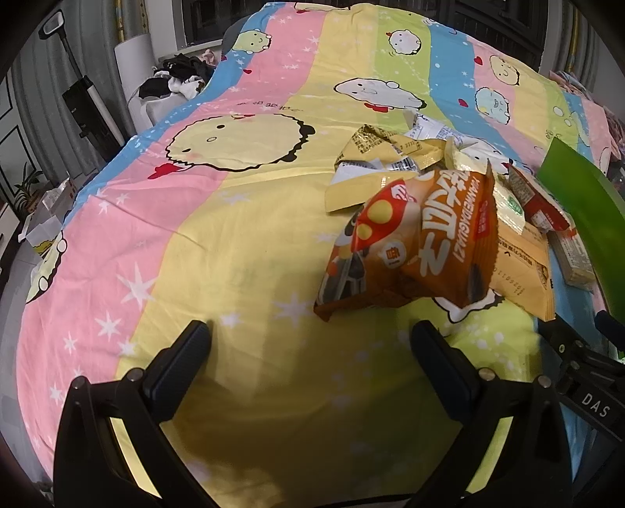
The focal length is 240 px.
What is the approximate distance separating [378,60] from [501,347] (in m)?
0.517

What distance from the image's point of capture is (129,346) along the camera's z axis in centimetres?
9.1

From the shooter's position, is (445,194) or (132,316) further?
(132,316)

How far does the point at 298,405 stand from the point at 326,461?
0.027 meters

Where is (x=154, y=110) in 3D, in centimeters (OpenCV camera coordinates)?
(-35.2, -32.2, 37.1)

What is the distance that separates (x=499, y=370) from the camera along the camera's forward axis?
0.279ft

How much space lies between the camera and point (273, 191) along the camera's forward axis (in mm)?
160

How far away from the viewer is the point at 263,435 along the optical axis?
0.242ft

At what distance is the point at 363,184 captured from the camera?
135mm

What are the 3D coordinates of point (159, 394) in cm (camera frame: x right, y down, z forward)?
(-5.0, 4.5, 5.7)

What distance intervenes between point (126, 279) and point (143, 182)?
95mm

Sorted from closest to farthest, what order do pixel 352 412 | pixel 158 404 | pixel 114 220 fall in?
pixel 158 404 → pixel 352 412 → pixel 114 220

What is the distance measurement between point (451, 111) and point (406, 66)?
151mm

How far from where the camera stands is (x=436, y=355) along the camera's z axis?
78 millimetres

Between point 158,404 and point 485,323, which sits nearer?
point 158,404

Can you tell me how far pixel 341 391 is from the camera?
87mm

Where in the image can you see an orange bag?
(422, 242)

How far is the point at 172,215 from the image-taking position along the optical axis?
0.450 feet
